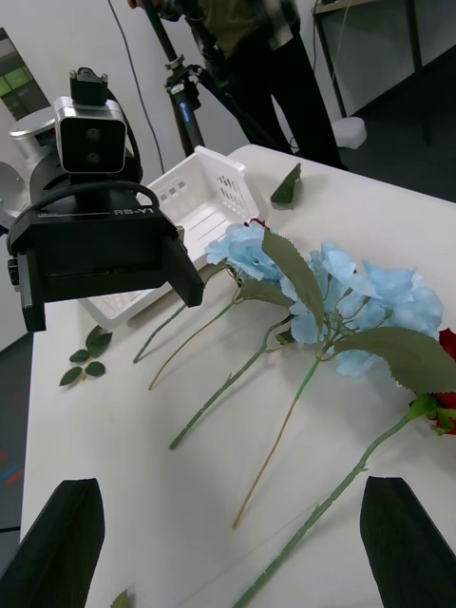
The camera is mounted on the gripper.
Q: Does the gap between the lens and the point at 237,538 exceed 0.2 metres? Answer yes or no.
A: Yes
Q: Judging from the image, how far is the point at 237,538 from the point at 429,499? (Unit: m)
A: About 0.172 metres
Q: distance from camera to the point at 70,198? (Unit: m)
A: About 0.270 metres
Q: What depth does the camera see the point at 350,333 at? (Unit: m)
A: About 0.346 metres
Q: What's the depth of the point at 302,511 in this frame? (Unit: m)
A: About 0.336 metres
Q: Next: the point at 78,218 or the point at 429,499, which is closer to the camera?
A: The point at 78,218
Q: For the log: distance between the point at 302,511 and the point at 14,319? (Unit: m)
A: About 2.631 metres
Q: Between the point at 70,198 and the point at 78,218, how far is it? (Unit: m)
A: About 0.033 metres
